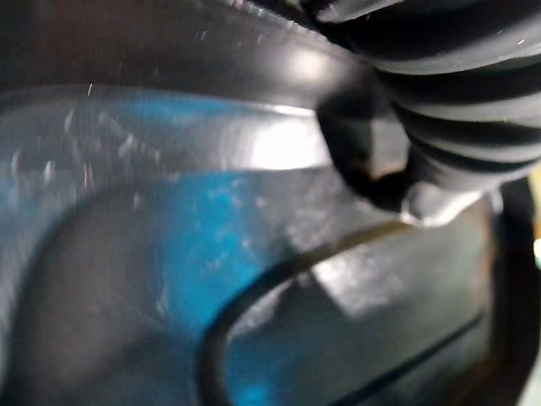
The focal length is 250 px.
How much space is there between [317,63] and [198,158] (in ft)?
0.147

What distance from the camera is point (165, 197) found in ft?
0.241

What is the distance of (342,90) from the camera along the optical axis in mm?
87

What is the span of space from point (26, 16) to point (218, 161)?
4.9 cm

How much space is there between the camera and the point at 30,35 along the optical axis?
0.165 feet

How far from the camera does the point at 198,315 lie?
7.9 cm

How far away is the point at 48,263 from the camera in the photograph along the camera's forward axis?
6.3 cm

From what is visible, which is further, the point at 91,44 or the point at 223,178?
the point at 223,178

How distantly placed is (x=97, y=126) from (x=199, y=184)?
0.028 metres

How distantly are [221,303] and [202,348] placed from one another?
0.014 metres

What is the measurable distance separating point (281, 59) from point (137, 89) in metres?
0.039

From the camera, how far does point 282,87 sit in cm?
7.9

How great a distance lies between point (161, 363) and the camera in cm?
7.5

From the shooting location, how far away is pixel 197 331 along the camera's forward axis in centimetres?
7.9

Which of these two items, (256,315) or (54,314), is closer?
(54,314)

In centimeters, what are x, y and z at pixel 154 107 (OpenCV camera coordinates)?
(-3.4, -2.8, 7.0)

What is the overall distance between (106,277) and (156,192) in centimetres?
2.6

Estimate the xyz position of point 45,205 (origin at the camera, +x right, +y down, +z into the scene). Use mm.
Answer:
(-56, -1, 62)

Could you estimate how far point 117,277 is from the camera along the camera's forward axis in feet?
0.230

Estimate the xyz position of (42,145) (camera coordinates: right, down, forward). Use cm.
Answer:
(-5.5, -1.5, 6.0)
